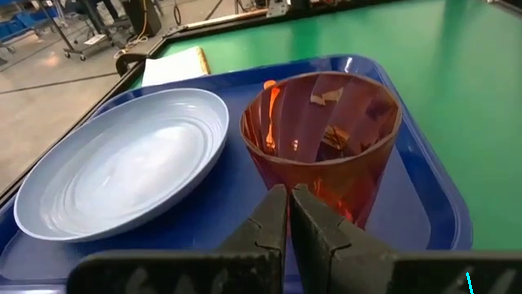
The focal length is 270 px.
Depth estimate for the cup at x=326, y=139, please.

20.8 centimeters

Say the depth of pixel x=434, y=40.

41.2 centimeters

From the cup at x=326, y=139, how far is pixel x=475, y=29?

39.0 centimeters

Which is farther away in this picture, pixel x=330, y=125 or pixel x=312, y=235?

Pixel x=330, y=125

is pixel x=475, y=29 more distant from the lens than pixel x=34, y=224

Yes

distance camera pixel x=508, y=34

37.9 centimeters

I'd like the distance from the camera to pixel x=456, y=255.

3.5 centimeters

